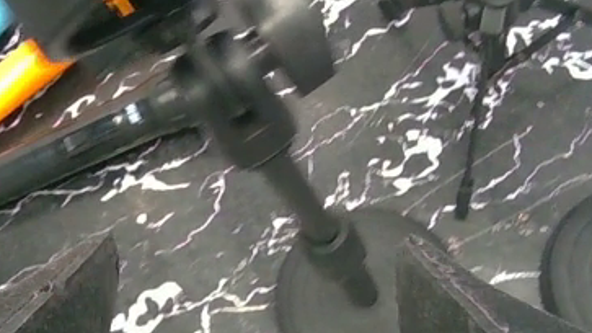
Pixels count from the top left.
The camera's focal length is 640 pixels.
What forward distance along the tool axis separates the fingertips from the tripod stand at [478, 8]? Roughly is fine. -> 0.20m.
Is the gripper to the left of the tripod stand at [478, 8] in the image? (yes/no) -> yes
